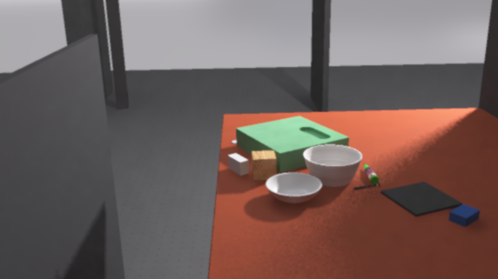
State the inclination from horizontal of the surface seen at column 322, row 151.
About 74 deg
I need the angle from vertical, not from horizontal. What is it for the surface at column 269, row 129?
About 90 deg
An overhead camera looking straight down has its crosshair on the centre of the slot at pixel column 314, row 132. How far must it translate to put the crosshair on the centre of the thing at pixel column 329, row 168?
About 16.3 centimetres
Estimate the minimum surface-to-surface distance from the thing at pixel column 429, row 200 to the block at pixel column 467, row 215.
About 2.0 centimetres
